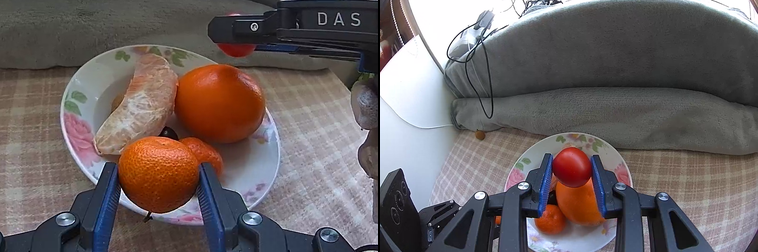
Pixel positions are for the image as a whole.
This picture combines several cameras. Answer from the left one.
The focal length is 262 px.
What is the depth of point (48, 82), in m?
0.237
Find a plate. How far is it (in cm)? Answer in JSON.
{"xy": [84, 103], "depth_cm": 19.6}
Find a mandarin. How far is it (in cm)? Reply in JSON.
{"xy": [158, 175], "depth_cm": 10.1}
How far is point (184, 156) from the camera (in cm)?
10.9
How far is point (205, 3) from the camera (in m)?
0.284
